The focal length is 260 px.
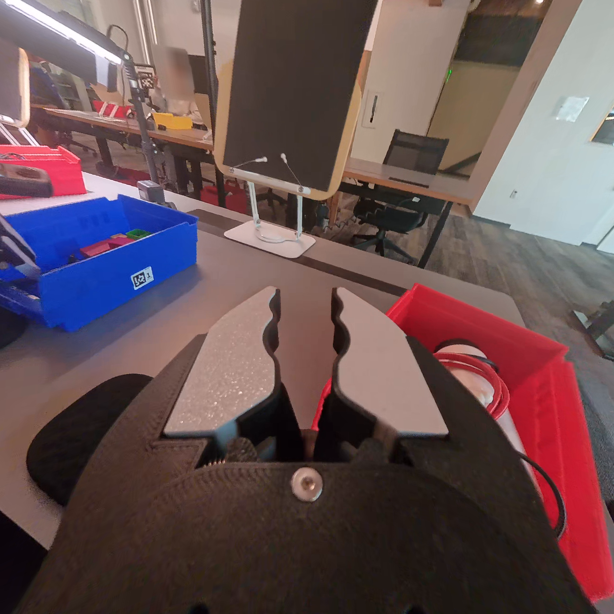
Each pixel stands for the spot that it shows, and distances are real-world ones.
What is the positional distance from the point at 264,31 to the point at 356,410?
2.512 feet

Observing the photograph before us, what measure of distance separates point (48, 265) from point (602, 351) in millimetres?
2801

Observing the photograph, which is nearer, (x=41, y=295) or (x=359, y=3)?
(x=41, y=295)

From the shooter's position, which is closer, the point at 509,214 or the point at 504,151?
the point at 504,151

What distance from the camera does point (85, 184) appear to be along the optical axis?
0.927 m

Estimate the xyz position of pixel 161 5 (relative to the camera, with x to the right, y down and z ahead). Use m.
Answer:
(-2.359, -4.885, 4.171)

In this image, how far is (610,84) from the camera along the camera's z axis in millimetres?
2928

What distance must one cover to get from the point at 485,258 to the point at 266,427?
3480 millimetres

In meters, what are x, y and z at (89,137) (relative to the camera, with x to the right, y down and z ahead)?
(-3.626, -2.827, 4.292)

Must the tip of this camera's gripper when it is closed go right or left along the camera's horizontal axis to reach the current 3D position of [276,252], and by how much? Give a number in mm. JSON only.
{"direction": "left", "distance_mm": 79}

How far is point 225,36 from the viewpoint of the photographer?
4102 mm

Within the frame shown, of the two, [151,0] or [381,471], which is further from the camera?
[151,0]

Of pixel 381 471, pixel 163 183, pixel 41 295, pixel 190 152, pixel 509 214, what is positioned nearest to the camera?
pixel 381 471

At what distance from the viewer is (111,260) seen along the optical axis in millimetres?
384

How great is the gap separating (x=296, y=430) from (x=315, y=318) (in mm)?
228

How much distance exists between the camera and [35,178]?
34.1cm

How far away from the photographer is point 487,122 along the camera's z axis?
4903 millimetres

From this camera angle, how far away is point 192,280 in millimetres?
524

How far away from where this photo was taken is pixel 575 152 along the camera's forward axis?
3299 millimetres

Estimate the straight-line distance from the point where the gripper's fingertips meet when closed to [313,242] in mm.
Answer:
638

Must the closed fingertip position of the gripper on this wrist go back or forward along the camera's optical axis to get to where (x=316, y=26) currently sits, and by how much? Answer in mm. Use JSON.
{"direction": "forward", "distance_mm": 356}

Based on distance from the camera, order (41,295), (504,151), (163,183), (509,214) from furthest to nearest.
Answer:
1. (509,214)
2. (504,151)
3. (163,183)
4. (41,295)

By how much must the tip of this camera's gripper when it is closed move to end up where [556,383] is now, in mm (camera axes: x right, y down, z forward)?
(308, 103, 174)

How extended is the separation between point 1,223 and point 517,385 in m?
0.801

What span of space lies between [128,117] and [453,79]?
19.036ft

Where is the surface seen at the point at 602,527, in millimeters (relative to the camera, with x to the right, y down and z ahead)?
(208, 155, 181)

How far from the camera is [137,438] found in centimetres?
6.1
